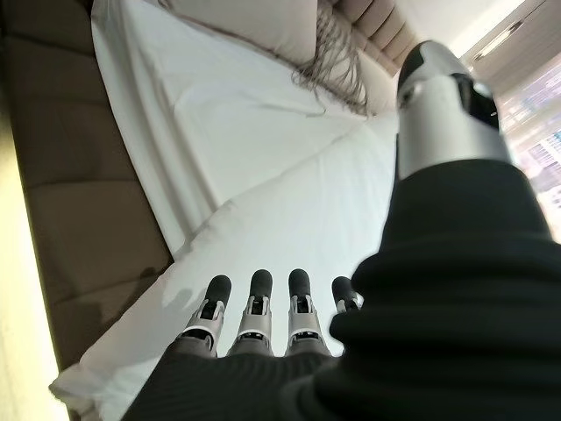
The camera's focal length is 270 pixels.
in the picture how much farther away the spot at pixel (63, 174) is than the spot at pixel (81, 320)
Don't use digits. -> three inches
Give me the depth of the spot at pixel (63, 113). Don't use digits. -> twenty inches
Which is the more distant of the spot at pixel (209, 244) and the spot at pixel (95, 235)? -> the spot at pixel (95, 235)
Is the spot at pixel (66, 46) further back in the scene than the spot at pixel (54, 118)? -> yes
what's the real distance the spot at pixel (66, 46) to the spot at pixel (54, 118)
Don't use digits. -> nine inches
